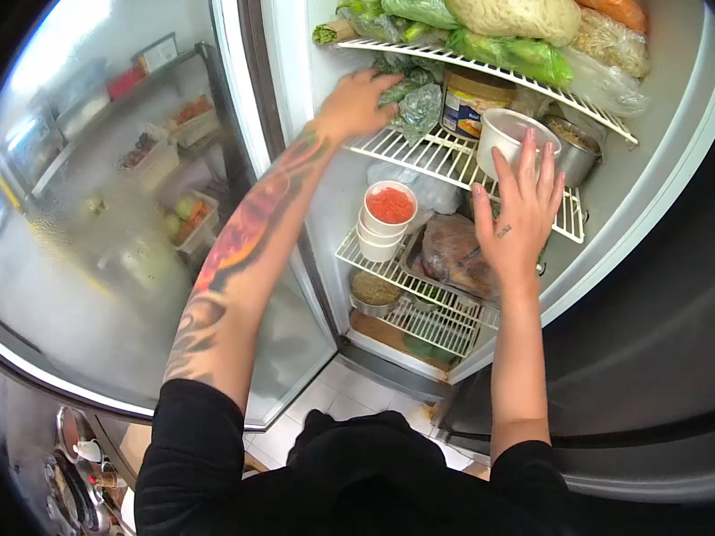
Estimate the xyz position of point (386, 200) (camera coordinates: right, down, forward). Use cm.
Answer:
(5.9, -13.8, 55.4)

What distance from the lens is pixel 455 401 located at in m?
1.254

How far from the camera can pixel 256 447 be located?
122.8 cm

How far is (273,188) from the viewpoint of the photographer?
11.55 inches

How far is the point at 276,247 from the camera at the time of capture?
299 millimetres

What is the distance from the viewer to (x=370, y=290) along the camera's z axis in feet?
2.777

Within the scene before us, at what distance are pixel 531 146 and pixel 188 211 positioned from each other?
1.546m

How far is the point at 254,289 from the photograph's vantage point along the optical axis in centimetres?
28.0

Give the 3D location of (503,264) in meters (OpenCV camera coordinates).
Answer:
(0.180, -0.005, 0.308)

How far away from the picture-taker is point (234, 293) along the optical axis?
0.859ft

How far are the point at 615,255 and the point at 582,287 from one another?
8.5 cm

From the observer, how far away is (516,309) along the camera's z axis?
31.4 centimetres

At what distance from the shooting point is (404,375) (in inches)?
47.98

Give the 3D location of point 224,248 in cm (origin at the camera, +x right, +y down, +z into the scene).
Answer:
(-13.9, -2.1, 26.4)

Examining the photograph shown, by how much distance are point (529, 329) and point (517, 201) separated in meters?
0.171
